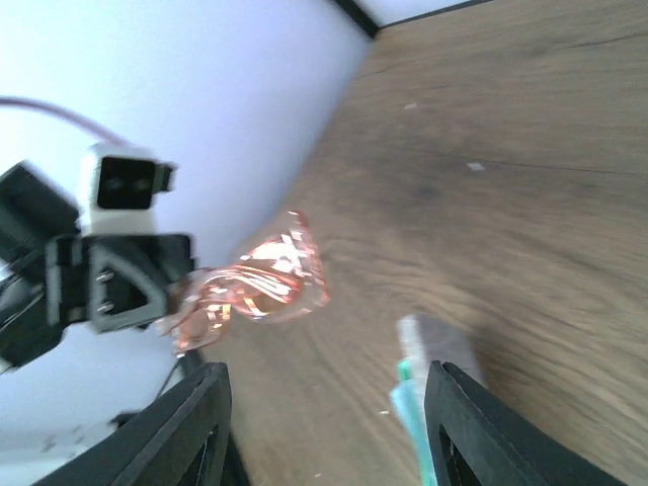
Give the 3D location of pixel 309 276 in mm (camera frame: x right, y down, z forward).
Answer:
(-5, 14, 160)

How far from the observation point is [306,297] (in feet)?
0.538

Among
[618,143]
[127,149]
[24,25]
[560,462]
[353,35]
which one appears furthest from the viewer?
[353,35]

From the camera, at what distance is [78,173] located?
2.120ft

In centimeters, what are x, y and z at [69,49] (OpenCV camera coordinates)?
(-38.3, -29.4, 59.2)

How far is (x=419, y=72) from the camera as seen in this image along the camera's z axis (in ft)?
1.924

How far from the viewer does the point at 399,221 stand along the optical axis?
48.6 centimetres

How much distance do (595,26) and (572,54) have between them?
1.19 inches

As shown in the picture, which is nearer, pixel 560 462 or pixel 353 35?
pixel 560 462

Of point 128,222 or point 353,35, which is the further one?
point 353,35

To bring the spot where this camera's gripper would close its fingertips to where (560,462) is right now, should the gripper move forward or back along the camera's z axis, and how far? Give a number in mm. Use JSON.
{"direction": "back", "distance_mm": 41}

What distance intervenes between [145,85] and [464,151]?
0.525 m

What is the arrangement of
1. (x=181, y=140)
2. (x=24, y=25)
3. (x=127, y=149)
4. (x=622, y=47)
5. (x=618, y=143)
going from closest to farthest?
(x=127, y=149) < (x=618, y=143) < (x=622, y=47) < (x=24, y=25) < (x=181, y=140)

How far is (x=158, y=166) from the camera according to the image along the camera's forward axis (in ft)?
0.943

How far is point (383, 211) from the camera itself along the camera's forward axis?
1.702ft

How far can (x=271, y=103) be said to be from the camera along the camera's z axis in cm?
76.1

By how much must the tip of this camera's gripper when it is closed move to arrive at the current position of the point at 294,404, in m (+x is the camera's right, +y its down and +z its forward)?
(-0.037, 0.168, 0.398)

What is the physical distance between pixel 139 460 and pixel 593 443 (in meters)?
0.303

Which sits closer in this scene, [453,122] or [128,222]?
[128,222]

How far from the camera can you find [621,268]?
11.22 inches

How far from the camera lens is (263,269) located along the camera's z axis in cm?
16.9

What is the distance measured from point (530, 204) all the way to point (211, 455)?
359 mm

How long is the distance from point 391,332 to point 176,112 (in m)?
0.532

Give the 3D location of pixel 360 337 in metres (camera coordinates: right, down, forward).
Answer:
(0.045, 0.109, 0.454)

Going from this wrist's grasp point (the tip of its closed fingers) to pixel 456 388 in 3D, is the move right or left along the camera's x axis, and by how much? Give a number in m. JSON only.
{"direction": "right", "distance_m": 0.026}

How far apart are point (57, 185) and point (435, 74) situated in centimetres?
61.5

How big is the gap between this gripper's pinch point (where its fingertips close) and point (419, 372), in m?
0.202
